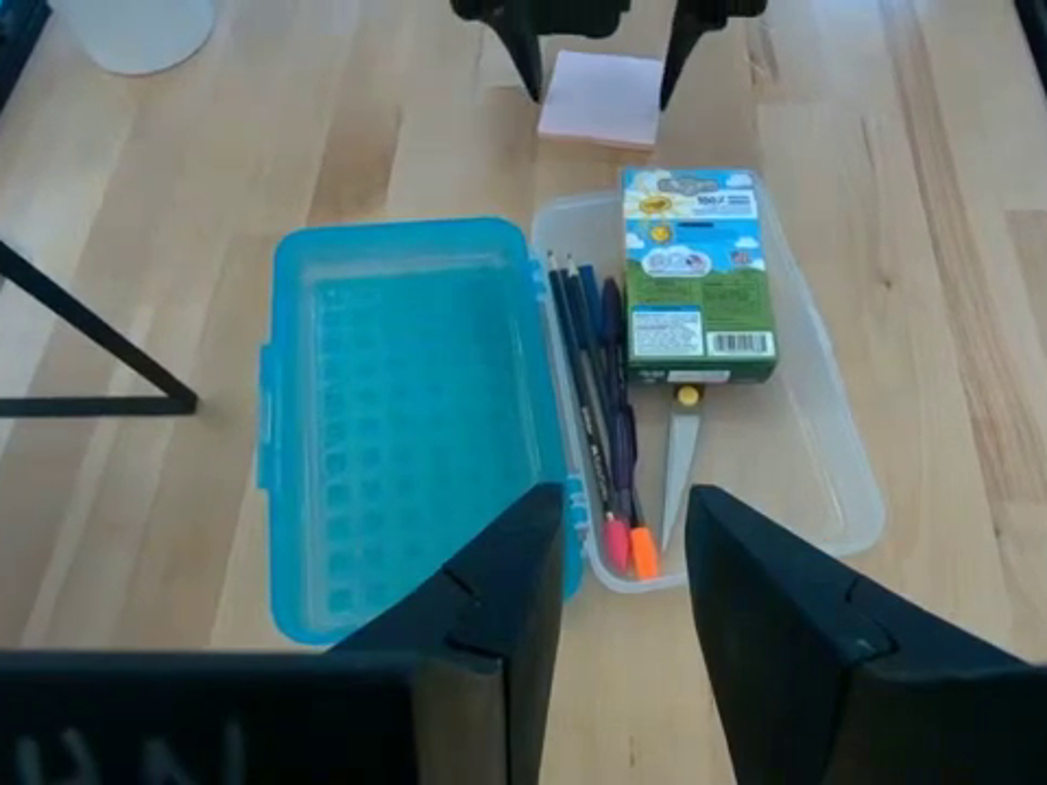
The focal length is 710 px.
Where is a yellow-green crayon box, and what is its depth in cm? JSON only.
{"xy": [699, 280], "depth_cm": 35.8}
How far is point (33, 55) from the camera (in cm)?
51.9
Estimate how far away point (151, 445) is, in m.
0.380
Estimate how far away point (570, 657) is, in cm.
32.4
